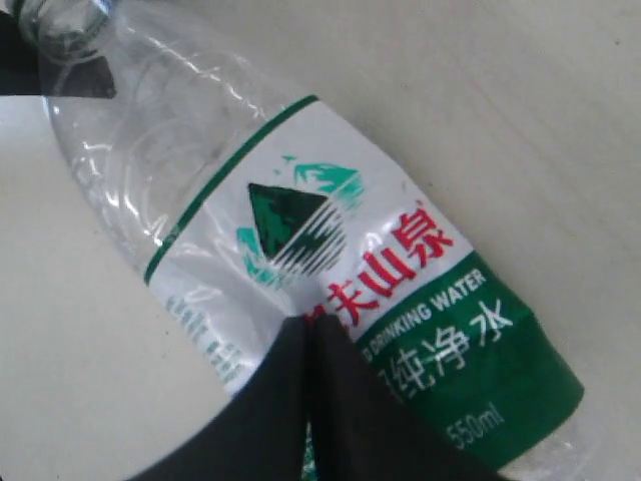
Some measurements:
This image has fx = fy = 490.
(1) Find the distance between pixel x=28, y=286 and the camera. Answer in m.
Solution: 0.205 metres
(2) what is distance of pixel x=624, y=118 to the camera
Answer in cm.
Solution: 10.2 centimetres
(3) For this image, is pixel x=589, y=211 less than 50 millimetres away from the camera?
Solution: nope
